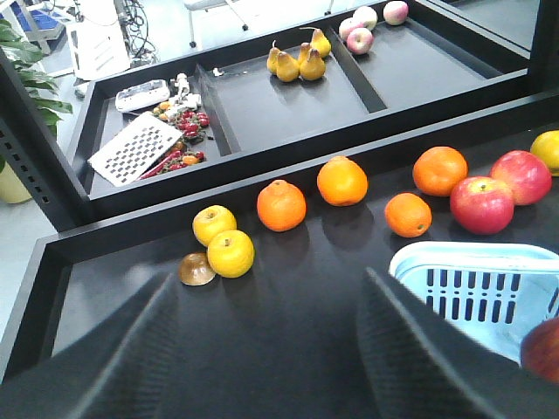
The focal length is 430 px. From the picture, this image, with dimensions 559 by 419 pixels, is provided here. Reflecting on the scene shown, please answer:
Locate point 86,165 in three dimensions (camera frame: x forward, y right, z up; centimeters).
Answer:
(112.6, -47.4, 6.5)

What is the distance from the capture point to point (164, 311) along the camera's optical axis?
98 millimetres

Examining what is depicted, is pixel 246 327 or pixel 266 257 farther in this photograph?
pixel 266 257

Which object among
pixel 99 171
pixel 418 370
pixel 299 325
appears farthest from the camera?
pixel 99 171

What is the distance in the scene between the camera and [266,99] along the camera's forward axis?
1.262 metres

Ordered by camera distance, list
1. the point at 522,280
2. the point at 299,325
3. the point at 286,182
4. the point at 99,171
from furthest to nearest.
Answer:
the point at 99,171, the point at 286,182, the point at 299,325, the point at 522,280

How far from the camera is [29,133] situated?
76.0 centimetres

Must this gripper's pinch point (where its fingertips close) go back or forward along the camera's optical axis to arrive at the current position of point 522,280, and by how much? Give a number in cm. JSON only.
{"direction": "forward", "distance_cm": 40.3}

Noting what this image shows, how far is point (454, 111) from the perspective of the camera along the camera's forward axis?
971 mm

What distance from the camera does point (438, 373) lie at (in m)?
0.070

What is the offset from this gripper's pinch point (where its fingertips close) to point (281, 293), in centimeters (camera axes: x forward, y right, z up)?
(58.9, 2.0, -13.9)

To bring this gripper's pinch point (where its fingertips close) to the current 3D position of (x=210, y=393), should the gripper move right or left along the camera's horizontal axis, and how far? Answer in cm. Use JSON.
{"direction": "left", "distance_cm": 8.3}

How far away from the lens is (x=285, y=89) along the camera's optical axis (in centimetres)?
128.3

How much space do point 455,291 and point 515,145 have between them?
1.517 feet

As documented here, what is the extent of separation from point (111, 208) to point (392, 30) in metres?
1.076

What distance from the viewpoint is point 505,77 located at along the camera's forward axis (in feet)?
3.145

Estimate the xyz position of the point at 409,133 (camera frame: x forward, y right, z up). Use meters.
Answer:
(0.870, 0.280, 0.115)

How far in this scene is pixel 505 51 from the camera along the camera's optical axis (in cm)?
107.9

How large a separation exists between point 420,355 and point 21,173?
830mm

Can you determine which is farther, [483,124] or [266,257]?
[483,124]

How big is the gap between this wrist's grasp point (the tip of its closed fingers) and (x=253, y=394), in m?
0.531

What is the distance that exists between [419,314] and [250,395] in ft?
1.844

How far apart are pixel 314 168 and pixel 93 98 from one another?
854 millimetres

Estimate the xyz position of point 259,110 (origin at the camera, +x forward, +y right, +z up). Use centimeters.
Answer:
(121.8, -2.7, 22.6)

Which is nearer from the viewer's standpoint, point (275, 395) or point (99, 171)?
point (275, 395)

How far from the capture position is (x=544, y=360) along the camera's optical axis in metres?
0.361

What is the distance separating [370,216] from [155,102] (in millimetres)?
802
